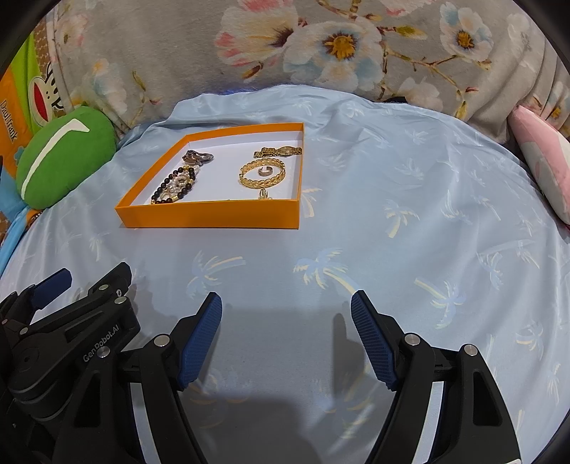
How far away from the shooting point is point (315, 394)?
101 millimetres

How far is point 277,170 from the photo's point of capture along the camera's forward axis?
26.6 centimetres

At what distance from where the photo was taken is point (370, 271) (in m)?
0.16

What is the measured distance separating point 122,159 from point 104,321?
43.0 cm

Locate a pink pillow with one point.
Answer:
(544, 160)

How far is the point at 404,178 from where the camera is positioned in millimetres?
239

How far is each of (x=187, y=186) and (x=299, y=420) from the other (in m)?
0.26

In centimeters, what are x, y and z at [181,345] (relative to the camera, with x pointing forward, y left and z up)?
(7.1, 4.0, -4.0)

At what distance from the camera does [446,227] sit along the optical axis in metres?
0.18

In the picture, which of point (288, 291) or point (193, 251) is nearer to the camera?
point (288, 291)

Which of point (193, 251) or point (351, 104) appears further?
point (351, 104)

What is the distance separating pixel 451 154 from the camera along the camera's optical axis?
0.850 ft

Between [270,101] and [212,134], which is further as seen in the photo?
[270,101]

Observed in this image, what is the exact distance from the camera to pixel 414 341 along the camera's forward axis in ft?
0.23

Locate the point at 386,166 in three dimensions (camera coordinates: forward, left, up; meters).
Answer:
(0.257, -0.131, 0.096)

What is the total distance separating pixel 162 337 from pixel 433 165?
339 mm

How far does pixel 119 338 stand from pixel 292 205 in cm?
15.1

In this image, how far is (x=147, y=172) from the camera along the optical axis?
0.24 m
